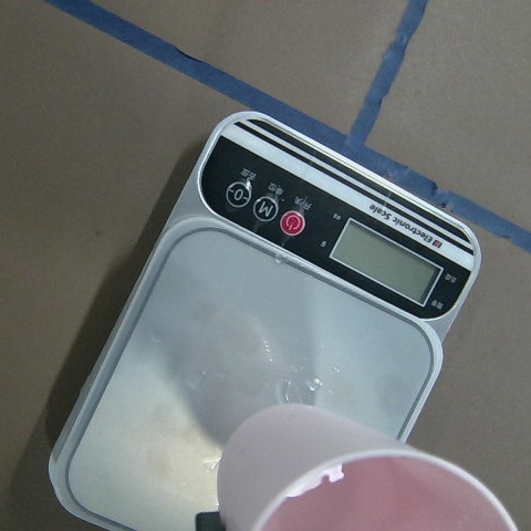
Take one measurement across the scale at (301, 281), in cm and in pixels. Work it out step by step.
Actual size: about 14.5 cm
Edges: (131, 295), (407, 435)
Size in the image = sqrt((407 - 131)^2 + (435 - 295)^2) = 309 px
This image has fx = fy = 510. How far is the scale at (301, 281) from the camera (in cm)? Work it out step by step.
Distance = focal length * actual size / size in the image = 510 * 14.5 / 309 = 23.9 cm
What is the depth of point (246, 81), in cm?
25.5
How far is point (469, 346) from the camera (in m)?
0.28
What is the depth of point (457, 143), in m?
0.27
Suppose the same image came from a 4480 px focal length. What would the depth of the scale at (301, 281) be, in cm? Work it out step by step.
Distance = focal length * actual size / size in the image = 4480 * 14.5 / 309 = 210.2 cm
